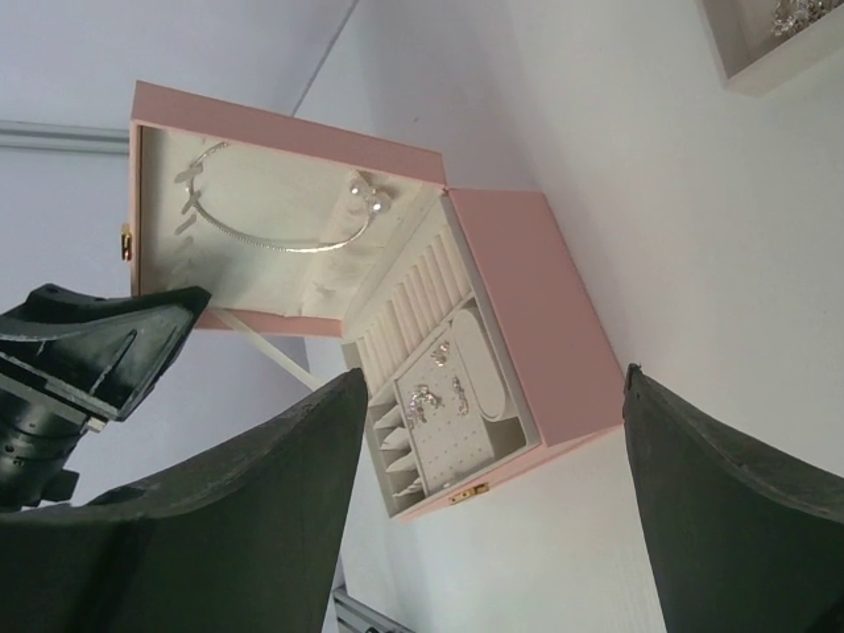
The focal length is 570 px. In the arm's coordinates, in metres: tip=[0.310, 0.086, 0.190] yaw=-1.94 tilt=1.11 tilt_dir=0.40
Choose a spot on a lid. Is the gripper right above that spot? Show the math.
Lid: pixel (263, 185)
Going straight down, the gripper lands at: (826, 308)
Gap right in the image ≈ -0.269 m
Gap up in the image ≈ 0.057 m
Image right, in the arm's axes = (cos(yaw), sin(yaw)) = (cos(-1.94), sin(-1.94)) = (-0.361, -0.933)
Image up, in the arm's axes = (-sin(yaw), cos(yaw)) = (0.933, -0.361)
Move = gap right × image right + gap up × image up = -0.269 × (-0.361, -0.933) + 0.057 × (0.933, -0.361) = (0.150, 0.230) m
Goal = tip + move = (0.310, 0.086) + (0.150, 0.230) = (0.460, 0.316) m
Length of the move = √(0.150² + 0.230²) = 0.275 m
Lined up (within 0.02 m)? 0.275 ≥ 0.02, so no
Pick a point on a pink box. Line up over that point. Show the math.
Pink box: pixel (488, 330)
Going straight down, the gripper lands at: (826, 308)
Gap right in the image ≈ -0.143 m
Gap up in the image ≈ -0.025 m
Image right, in the arm's axes = (cos(yaw), sin(yaw)) = (cos(-1.94), sin(-1.94)) = (-0.361, -0.933)
Image up, in the arm's axes = (-sin(yaw), cos(yaw)) = (0.933, -0.361)
Move = gap right × image right + gap up × image up = -0.143 × (-0.361, -0.933) + (-0.025) × (0.933, -0.361) = (0.028, 0.142) m
Goal = tip + move = (0.310, 0.086) + (0.028, 0.142) = (0.338, 0.228) m
Length of the move = √(0.028² + 0.142²) = 0.145 m
Already lined up (within 0.02 m)? 0.145 ≥ 0.02, so no
